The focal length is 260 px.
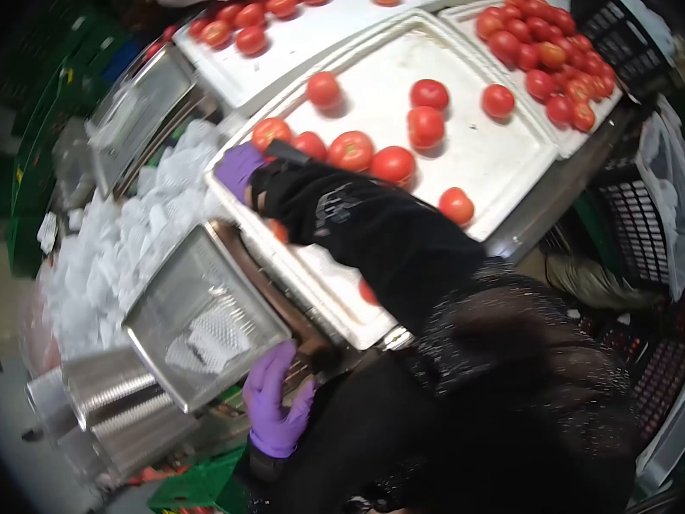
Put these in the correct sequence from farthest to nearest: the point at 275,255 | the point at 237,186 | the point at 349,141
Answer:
1. the point at 275,255
2. the point at 349,141
3. the point at 237,186

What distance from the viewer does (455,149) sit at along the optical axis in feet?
1.394

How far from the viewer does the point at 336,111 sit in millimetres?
414

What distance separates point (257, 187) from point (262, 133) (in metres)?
0.150

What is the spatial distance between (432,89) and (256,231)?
1.289 ft

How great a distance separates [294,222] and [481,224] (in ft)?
1.049

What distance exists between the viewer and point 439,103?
14.51 inches

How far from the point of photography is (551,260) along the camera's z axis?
42.69 inches

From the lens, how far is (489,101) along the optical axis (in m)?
0.380

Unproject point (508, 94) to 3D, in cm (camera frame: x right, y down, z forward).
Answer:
(31.2, -31.2, 35.7)

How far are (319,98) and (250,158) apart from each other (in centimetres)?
16.9

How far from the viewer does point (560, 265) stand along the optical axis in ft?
3.305

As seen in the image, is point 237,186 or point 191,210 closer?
point 237,186

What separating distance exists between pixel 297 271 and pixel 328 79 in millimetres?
339

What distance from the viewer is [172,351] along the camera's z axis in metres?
0.351

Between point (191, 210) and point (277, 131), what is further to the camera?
point (191, 210)

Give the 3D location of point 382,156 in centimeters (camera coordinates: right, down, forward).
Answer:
(6.1, -15.6, 38.6)

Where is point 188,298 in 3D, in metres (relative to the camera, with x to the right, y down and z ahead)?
(-0.269, 0.071, 0.399)

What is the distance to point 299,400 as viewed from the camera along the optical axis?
26.0cm

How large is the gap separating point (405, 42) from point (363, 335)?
0.595 m

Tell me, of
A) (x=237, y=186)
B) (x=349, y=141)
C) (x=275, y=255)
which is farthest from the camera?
(x=275, y=255)

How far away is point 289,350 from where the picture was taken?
269 mm

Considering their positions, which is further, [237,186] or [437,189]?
[437,189]
